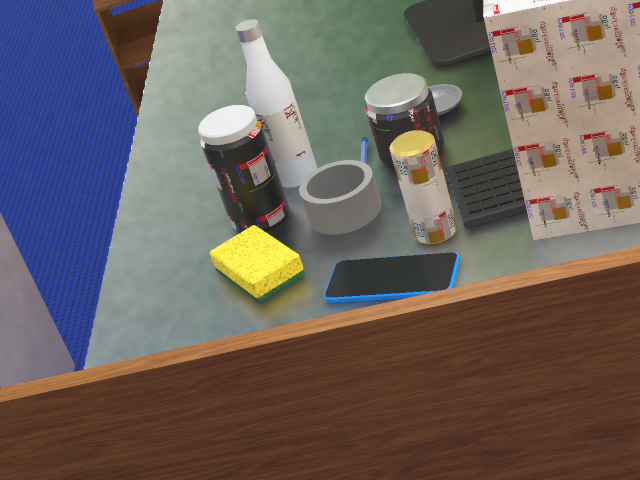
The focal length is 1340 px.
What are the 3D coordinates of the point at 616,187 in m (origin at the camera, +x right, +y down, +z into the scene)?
(0.333, -0.059, 1.506)

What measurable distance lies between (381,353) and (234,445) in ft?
0.55

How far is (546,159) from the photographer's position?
1493 millimetres

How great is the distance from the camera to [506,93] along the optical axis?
1.45 metres

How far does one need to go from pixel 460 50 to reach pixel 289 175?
1.179 ft

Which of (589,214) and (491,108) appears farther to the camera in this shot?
(491,108)

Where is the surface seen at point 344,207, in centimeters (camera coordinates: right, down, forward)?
(3.0, -4.0, 165.7)

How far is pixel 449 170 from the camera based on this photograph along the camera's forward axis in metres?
1.70

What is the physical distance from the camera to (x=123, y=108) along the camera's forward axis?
169.92 inches

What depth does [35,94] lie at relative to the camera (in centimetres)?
459.1

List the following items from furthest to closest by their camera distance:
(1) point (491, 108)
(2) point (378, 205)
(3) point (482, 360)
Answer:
(1) point (491, 108) → (2) point (378, 205) → (3) point (482, 360)

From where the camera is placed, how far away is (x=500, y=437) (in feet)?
3.92

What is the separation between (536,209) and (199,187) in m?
0.54

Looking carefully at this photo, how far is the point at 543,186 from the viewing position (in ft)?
4.97

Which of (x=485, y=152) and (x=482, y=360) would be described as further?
(x=485, y=152)

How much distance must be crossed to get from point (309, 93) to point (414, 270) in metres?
0.53

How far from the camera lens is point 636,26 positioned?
138.9 centimetres
